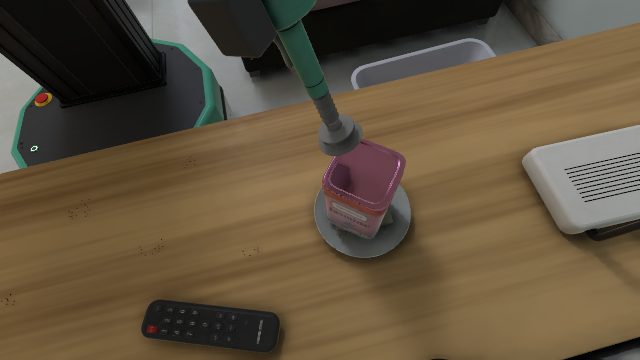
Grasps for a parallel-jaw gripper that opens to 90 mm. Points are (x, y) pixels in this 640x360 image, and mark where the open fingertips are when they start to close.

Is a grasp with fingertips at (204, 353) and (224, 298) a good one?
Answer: Yes

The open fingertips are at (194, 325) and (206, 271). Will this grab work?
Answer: No

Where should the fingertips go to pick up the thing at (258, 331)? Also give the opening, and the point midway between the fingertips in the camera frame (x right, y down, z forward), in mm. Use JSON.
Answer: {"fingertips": [[205, 355], [219, 296]], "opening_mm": 67, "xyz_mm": [-137, 184, 388]}

